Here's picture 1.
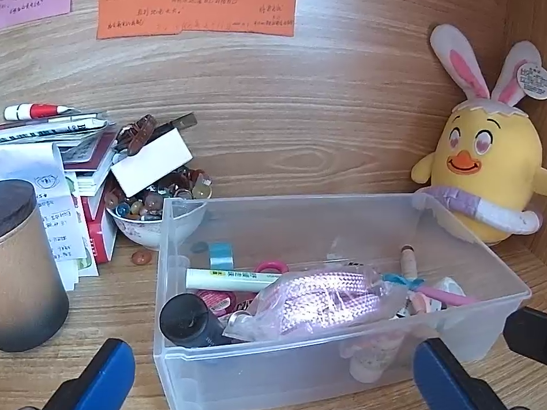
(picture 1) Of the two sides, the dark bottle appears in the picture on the left.
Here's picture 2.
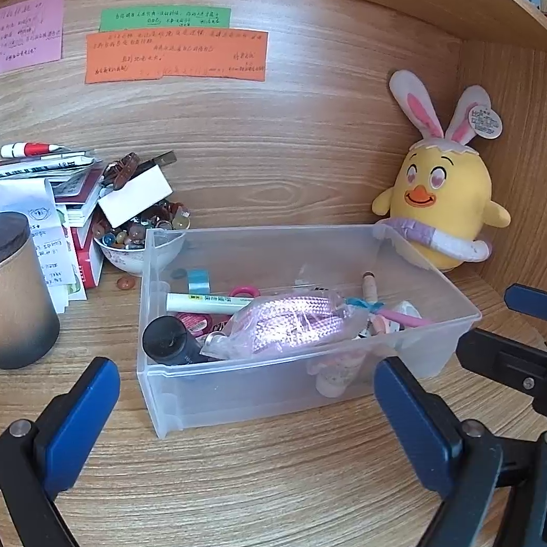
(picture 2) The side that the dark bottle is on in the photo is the left.
